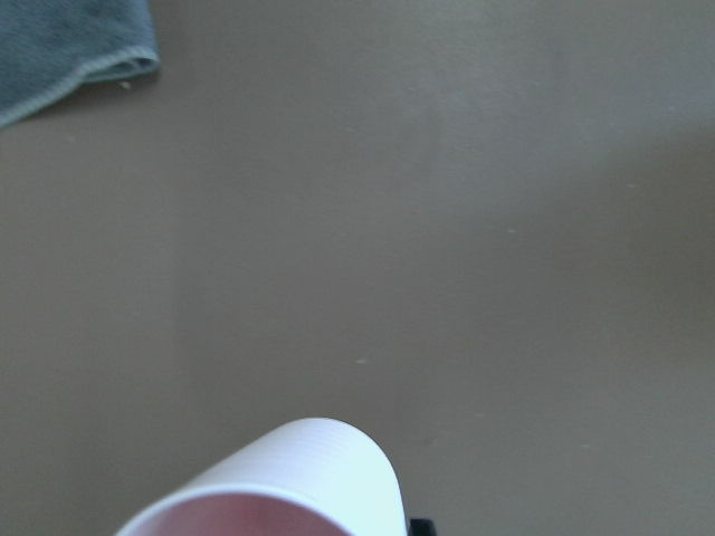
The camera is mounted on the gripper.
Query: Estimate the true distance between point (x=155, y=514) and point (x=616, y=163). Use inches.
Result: 9
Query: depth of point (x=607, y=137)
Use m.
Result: 0.24
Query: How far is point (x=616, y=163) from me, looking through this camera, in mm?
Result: 238
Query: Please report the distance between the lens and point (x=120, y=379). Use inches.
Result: 9
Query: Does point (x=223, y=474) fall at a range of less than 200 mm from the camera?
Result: yes
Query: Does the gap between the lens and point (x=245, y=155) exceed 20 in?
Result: no
